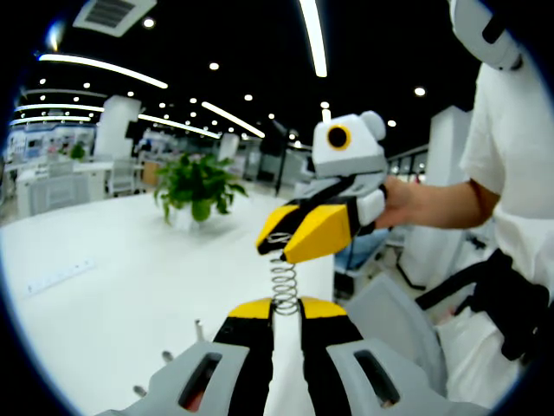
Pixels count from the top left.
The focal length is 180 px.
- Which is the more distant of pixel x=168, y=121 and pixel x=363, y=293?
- pixel x=168, y=121
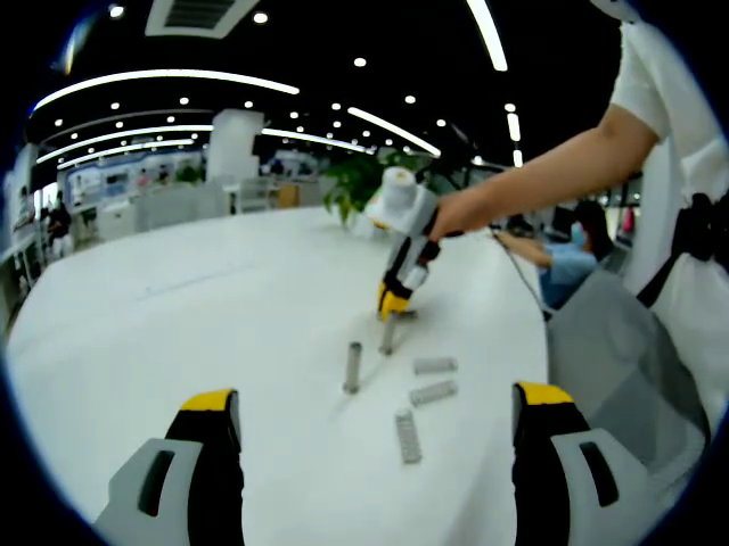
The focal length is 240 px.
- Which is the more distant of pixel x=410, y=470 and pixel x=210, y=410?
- pixel x=410, y=470
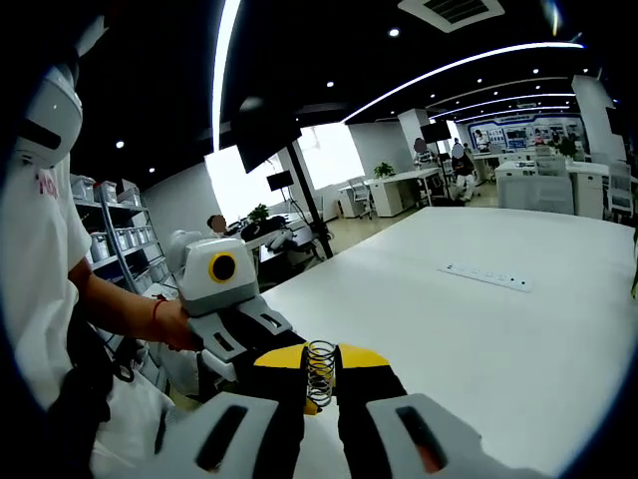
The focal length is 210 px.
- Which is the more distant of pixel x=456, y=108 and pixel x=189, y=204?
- pixel x=456, y=108
